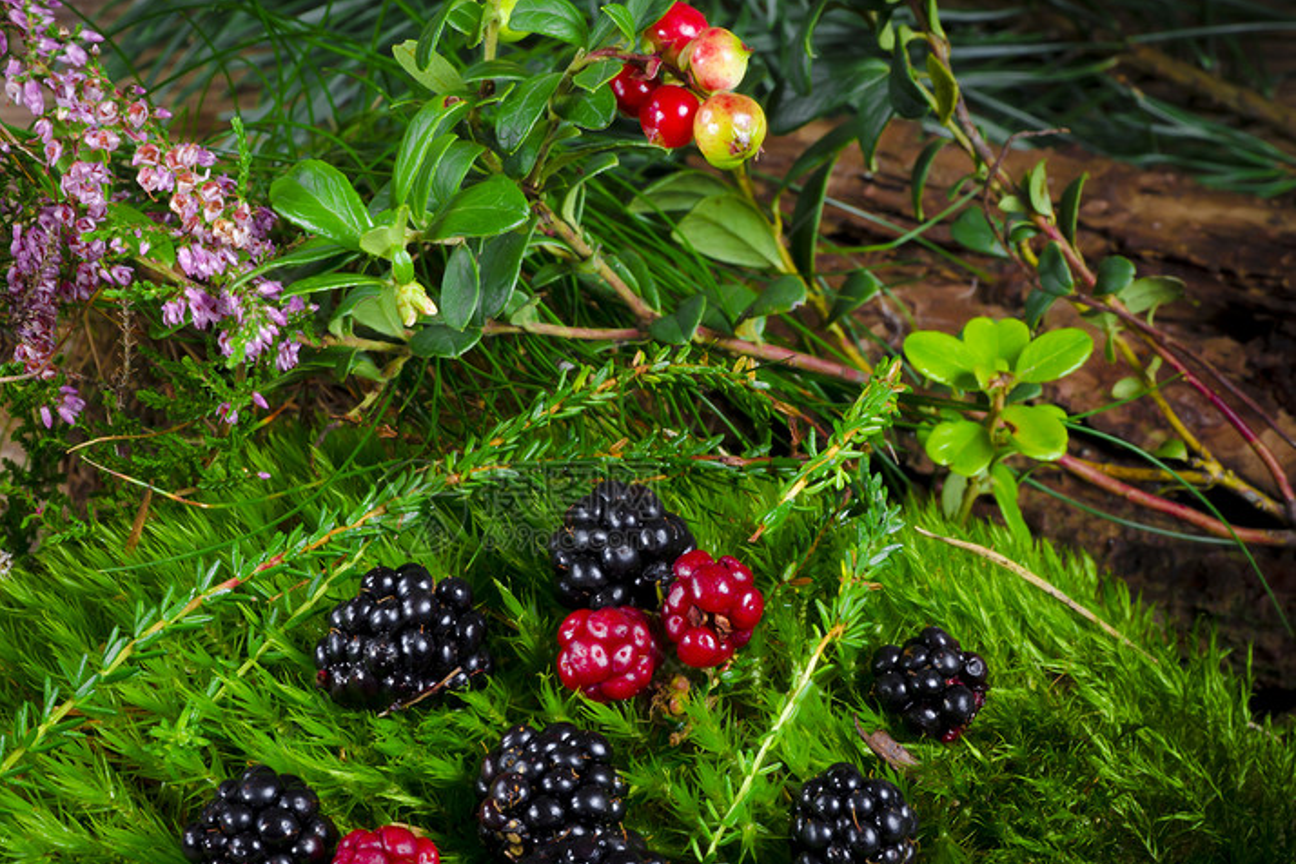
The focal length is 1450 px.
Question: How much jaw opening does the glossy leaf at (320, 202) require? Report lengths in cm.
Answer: ~0.8 cm

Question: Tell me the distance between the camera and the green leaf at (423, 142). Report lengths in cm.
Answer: ~18.3 cm

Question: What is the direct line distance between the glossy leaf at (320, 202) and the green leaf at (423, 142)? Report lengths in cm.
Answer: ~1.5 cm

